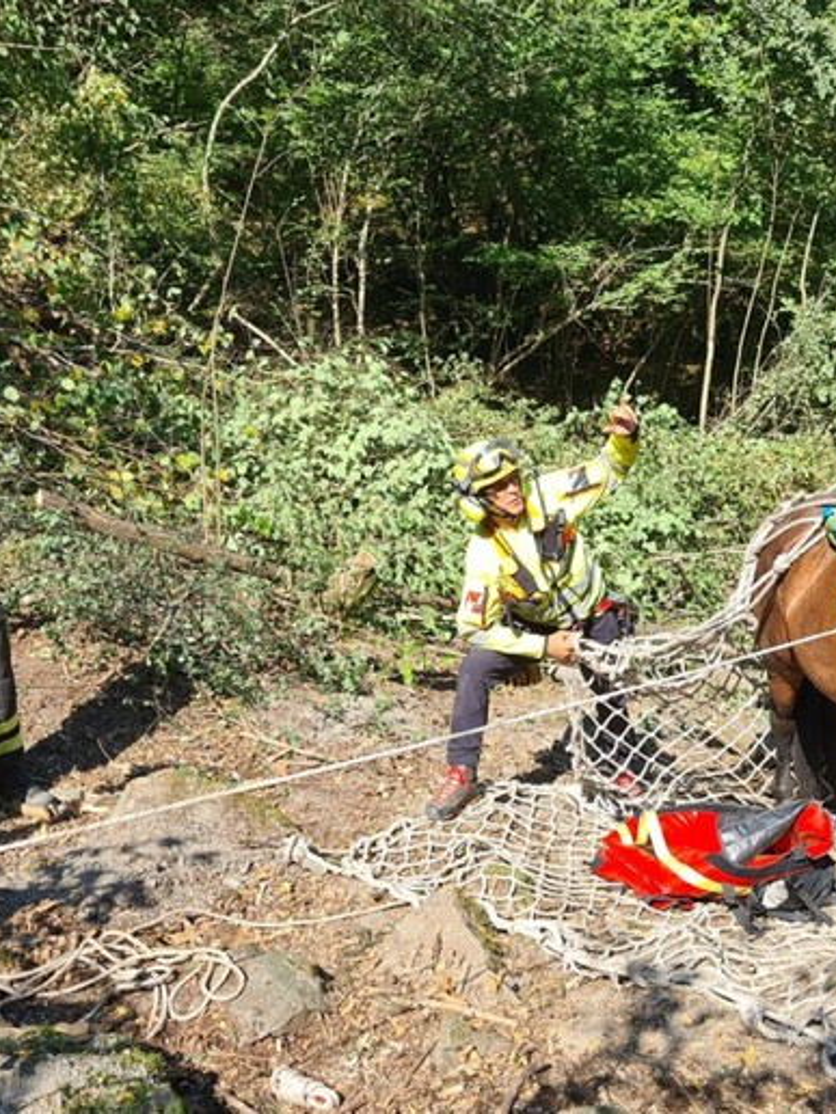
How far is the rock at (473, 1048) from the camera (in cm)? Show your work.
Endpoints: (432, 1046), (510, 1046)
Real size ~ 22.2 cm
Size in the image = 510 - 432 = 78 px
Focal length ~ 990 px
Depth = focal length * real size / size in the image = 990 * 22.2 / 78 = 281.8 cm
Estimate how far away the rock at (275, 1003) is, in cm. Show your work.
Endpoints: (224, 1007), (326, 1006)
Real size ~ 30.0 cm
Size in the image = sqrt((326 - 224)**2 + (1007 - 1006)**2) = 102 px
Depth = focal length * real size / size in the image = 990 * 30.0 / 102 = 291.2 cm
